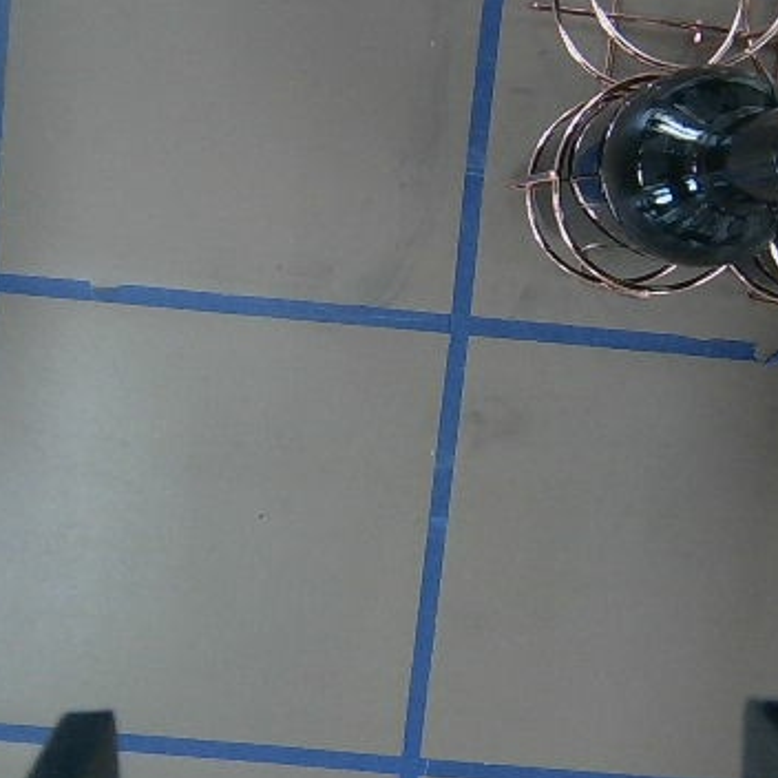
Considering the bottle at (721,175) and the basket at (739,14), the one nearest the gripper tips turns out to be the bottle.
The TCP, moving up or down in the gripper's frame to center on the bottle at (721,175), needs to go 9.3 cm up.
